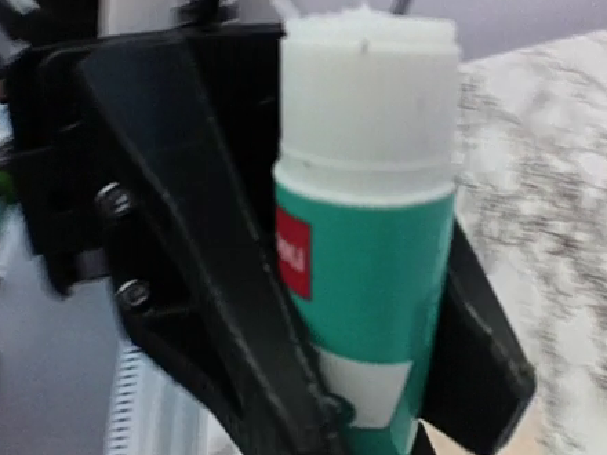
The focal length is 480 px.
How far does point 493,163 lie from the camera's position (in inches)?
19.93

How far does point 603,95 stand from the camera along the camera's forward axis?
50.3 cm

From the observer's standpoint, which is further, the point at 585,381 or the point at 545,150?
the point at 545,150

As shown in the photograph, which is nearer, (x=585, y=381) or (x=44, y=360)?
(x=585, y=381)

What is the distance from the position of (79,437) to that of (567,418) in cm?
51.0

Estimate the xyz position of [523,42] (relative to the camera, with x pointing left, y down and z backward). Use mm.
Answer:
(-368, -311, -699)

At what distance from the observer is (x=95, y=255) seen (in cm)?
9.9

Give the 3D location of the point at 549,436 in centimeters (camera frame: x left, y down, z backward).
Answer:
(-19.3, 16.8, -31.8)

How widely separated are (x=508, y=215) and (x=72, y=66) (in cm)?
45.9

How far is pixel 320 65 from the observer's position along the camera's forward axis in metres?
0.044

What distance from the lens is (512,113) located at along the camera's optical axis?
0.542m

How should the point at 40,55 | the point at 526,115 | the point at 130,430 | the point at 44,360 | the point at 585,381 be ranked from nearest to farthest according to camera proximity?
1. the point at 40,55
2. the point at 585,381
3. the point at 130,430
4. the point at 526,115
5. the point at 44,360

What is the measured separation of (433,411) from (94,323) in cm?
61.3

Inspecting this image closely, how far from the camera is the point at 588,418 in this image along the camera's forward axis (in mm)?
313

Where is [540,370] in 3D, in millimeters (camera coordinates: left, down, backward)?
(-197, 121, -354)

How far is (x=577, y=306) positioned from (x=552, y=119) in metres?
0.252

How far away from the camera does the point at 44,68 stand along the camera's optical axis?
74 mm

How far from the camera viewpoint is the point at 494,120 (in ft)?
1.791

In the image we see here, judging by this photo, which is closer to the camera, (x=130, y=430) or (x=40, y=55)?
(x=40, y=55)

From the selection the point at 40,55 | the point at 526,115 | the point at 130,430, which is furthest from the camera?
the point at 526,115

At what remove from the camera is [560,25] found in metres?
0.674

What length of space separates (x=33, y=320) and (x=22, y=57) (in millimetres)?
689

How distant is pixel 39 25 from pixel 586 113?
1.862 ft
